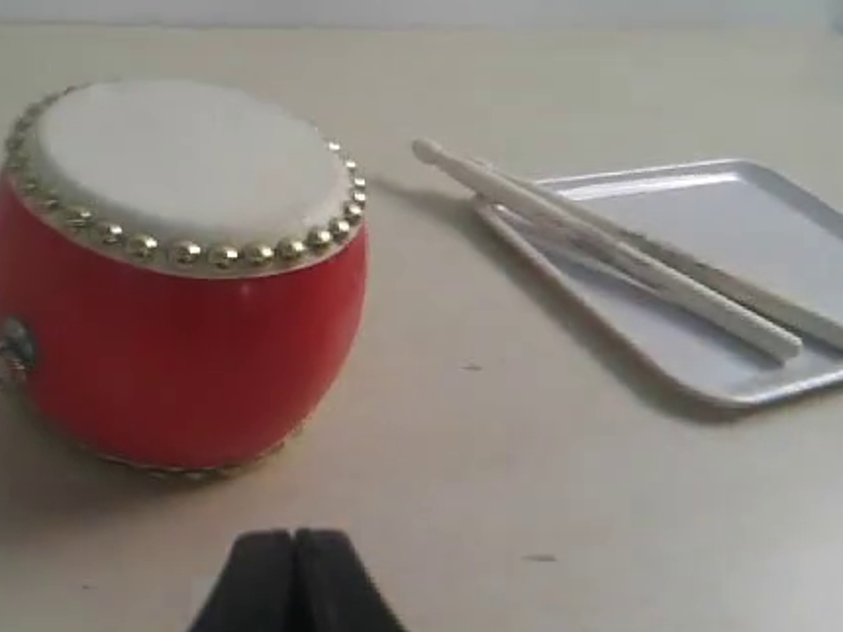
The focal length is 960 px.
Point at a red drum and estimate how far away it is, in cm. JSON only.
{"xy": [175, 226], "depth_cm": 28.7}
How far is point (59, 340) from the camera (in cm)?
30.4
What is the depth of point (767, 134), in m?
0.733
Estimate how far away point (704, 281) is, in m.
0.513
